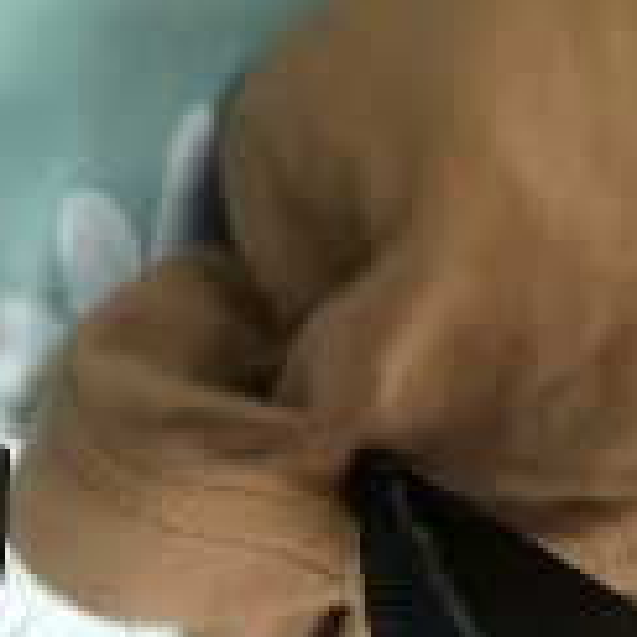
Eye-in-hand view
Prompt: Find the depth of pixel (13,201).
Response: 168 millimeters

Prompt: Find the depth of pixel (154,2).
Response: 171 millimeters

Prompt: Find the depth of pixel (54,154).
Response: 170 millimeters

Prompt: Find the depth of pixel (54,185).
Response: 172 millimeters

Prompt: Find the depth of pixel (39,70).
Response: 161 millimeters

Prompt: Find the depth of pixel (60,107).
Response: 166 millimeters

